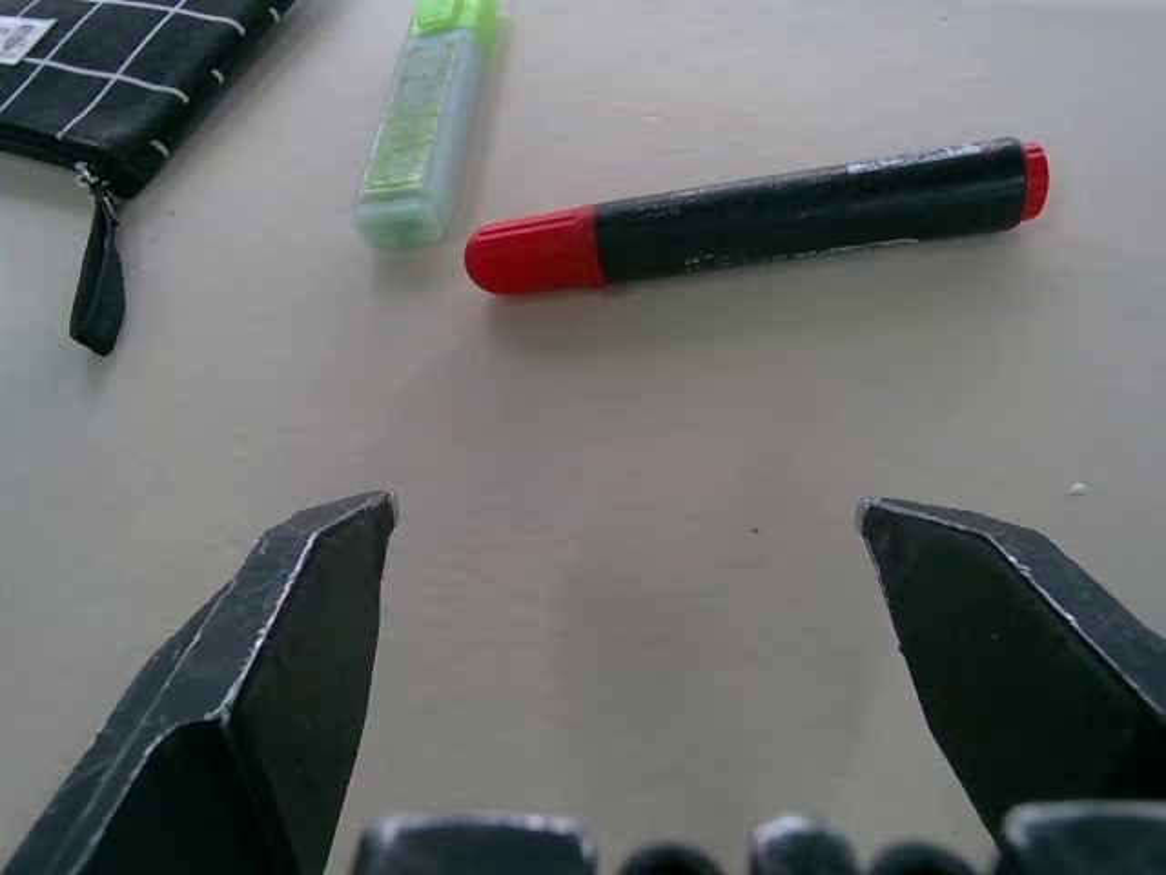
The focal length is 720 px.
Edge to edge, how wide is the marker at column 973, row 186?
17 mm.
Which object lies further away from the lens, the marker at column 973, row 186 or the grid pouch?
The grid pouch.
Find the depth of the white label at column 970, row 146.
145 mm.
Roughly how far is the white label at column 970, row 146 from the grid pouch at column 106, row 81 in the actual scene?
257 mm.
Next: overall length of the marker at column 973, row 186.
122 mm.
